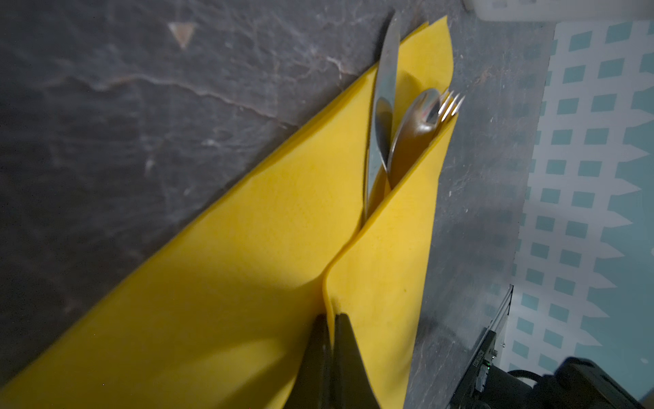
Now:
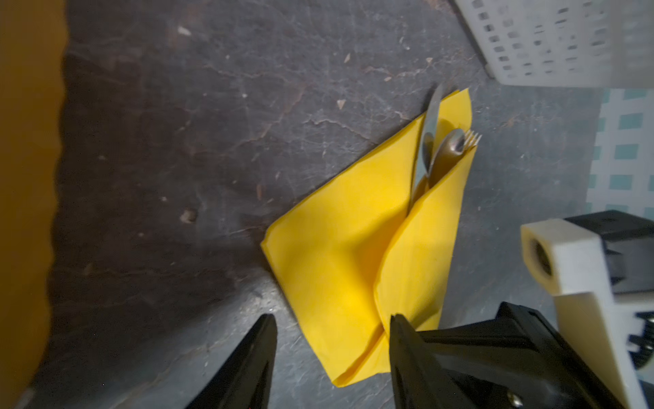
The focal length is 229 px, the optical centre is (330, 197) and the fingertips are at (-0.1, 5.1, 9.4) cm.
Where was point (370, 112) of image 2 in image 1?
[272, 59]
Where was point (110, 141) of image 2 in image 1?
out of view
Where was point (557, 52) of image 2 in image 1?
out of view
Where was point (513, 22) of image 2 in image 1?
out of view
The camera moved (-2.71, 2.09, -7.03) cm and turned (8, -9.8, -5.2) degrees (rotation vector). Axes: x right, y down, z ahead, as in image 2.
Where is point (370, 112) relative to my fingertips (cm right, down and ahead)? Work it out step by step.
Same point in image 1: (272, 59)
Lens distortion: small
With the camera's turn undone = (272, 59) rotated by (-8, 9.8, 5.2) degrees = (325, 99)
Parallax in x = 325 - 370 = -45 px
Pixels from centre = 325 - 330 = -5 px
Depth = (focal length * move right - pixels from centre * move ahead) / parallax = (229 * (-2.71) - (-5) * (-7.03)) / (-45) = (-620.59 - 35.15) / (-45) = -655.74 / (-45) = 14.6 cm
Right of the camera ~ 2.5 cm
Down from the camera ~ -5.1 cm
Offset = (right, down, depth) - fingertips = (2.5, -5.1, 14.6) - (-0.1, 5.1, 9.4) = (2.6, -10.2, 5.2) cm
Between the fingers? no
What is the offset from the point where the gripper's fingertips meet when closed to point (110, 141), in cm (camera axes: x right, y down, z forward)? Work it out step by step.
Same point in image 1: out of view, so can't triangulate
Depth by eye ~ 8.1 cm
Right of the camera ~ -7.9 cm
Down from the camera ~ -1.8 cm
Offset = (right, down, depth) - fingertips = (-7.9, -1.8, 8.1) - (-0.1, 5.1, 9.4) = (-7.8, -6.9, -1.3) cm
Between the fingers? no
